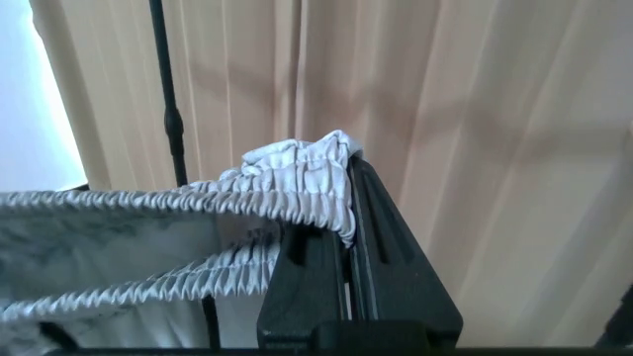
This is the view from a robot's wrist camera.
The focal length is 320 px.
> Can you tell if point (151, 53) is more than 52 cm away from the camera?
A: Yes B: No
A
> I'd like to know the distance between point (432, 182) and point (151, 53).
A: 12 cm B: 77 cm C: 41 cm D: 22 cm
B
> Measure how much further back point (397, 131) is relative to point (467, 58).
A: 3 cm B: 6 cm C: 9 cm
C
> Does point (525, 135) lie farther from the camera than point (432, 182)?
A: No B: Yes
A
